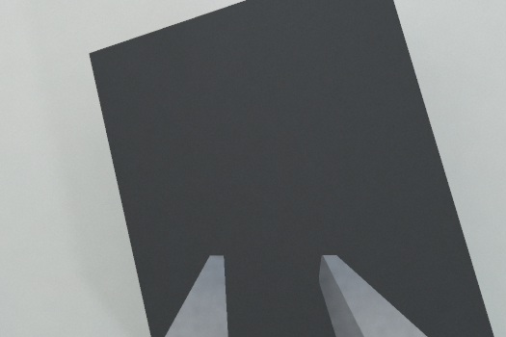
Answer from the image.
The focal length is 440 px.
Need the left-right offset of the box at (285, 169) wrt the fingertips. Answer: Right 1.3 centimeters
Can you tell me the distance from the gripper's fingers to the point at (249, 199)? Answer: 5.5 centimeters
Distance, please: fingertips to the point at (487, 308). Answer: 16.8 centimeters
